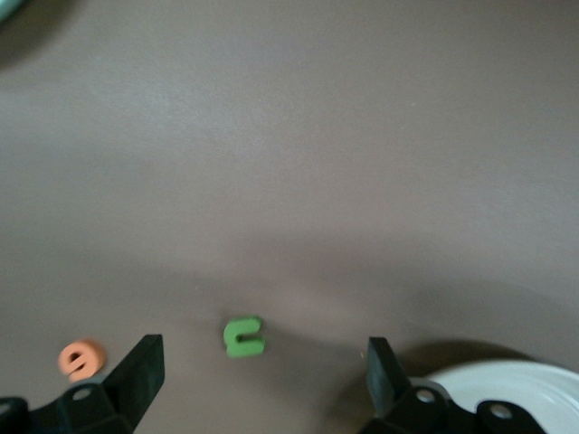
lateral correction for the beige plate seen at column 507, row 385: Right: 14.4 centimetres.
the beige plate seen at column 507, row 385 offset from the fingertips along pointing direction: 4.2 centimetres.
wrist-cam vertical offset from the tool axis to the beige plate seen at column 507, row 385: Down: 4.8 centimetres.
